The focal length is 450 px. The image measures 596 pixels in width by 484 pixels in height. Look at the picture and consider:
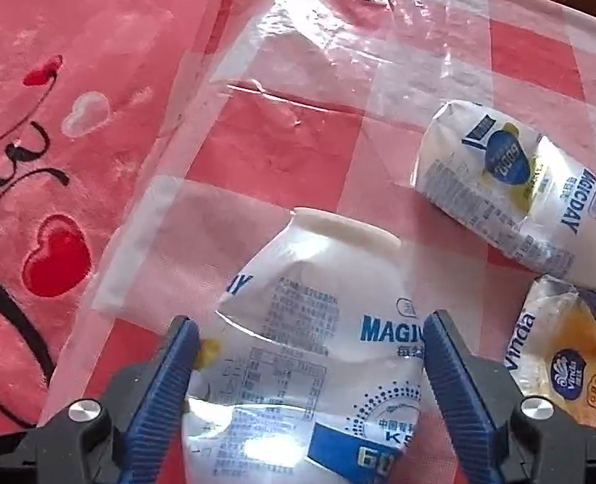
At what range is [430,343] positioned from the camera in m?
0.111

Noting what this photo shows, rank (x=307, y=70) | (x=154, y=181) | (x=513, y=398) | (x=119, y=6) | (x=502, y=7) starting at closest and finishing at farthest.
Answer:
(x=513, y=398) → (x=154, y=181) → (x=307, y=70) → (x=502, y=7) → (x=119, y=6)

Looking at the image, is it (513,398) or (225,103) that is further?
(225,103)

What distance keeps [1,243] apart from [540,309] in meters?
0.314

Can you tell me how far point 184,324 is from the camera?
11.0cm

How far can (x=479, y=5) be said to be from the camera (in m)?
0.227

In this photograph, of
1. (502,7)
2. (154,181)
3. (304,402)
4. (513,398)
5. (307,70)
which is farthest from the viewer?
(502,7)

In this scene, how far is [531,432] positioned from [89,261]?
0.257 meters

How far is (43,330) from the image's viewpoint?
0.767ft

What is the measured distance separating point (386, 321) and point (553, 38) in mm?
219

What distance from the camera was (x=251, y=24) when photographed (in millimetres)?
208

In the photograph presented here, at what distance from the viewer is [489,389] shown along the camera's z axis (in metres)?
0.083

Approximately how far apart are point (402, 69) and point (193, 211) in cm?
11.7

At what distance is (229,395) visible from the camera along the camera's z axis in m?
0.105

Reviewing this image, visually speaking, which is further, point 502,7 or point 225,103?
point 502,7

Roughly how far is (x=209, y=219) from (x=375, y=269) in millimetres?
62

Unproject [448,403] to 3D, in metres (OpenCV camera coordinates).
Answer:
(0.035, 0.038, 0.095)

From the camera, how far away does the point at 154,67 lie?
343 mm

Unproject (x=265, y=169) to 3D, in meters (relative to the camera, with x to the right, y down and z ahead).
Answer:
(-0.012, -0.027, 0.162)

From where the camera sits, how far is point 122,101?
324 millimetres

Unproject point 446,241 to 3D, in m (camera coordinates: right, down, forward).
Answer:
(0.052, 0.000, 0.150)

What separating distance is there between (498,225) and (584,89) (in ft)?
0.424
